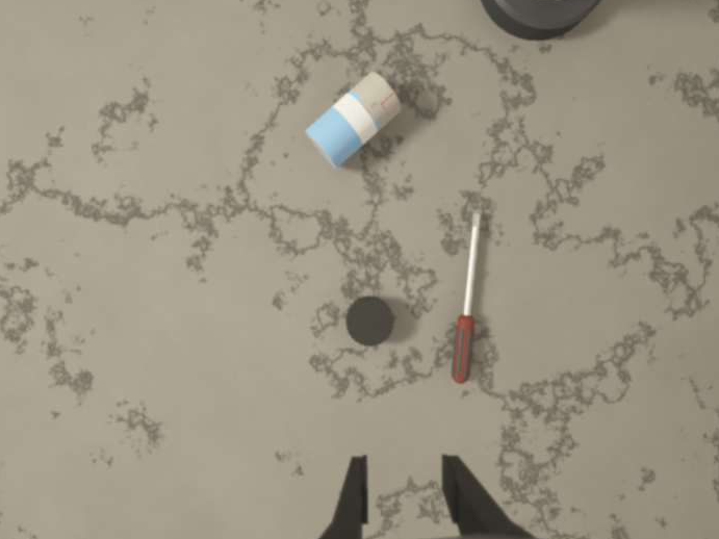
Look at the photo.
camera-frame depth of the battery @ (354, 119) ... 27.3 cm
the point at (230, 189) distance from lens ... 30.7 cm
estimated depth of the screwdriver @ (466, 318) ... 30.5 cm
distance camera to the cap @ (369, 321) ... 29.9 cm
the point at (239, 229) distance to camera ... 30.9 cm
